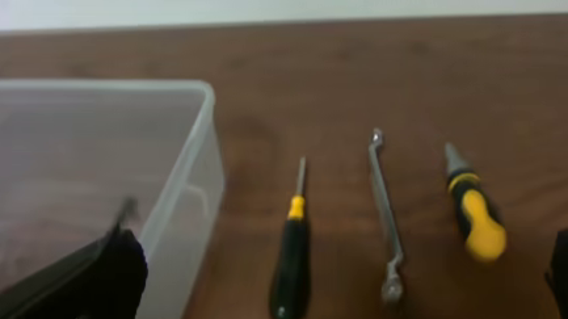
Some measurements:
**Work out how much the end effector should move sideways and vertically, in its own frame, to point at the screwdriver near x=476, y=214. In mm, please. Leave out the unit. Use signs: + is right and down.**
[95, 126]

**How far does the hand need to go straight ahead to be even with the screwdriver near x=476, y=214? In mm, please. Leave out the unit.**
177

